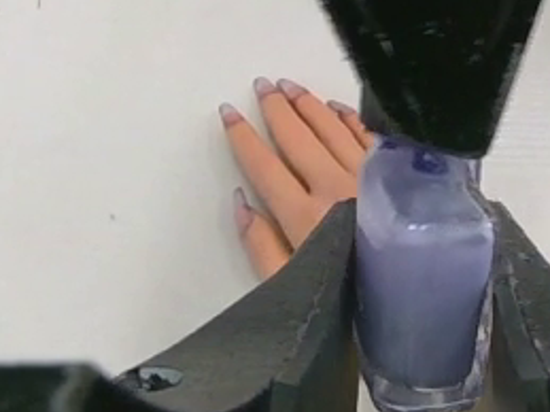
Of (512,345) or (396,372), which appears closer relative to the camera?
(512,345)

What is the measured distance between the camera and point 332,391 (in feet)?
0.351

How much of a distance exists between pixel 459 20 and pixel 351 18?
1.2 centimetres

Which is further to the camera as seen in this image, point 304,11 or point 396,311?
point 304,11

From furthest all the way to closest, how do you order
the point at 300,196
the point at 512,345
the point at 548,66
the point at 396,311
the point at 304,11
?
the point at 304,11 → the point at 548,66 → the point at 300,196 → the point at 396,311 → the point at 512,345

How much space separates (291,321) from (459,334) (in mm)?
27

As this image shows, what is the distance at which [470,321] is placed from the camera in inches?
4.32

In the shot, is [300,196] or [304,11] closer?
[300,196]

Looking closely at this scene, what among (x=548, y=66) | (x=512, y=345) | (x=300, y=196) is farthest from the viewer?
(x=548, y=66)

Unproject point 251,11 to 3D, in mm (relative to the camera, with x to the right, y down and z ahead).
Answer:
(-13, -110, 473)

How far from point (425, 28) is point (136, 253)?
337 millimetres

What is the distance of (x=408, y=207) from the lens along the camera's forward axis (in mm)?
103

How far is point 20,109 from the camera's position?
473mm

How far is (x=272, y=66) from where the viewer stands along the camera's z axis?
452 millimetres

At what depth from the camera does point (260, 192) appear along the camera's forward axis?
398 mm

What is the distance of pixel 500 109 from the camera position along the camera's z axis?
0.322 ft

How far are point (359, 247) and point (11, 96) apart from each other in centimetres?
40.3

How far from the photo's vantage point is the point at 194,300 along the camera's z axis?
40.0 centimetres

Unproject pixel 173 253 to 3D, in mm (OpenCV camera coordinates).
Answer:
(-47, 22, 414)

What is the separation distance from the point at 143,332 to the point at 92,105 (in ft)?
0.441

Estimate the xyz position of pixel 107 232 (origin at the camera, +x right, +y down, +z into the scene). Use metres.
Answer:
(-0.079, 0.012, 0.426)

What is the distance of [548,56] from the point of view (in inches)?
16.49
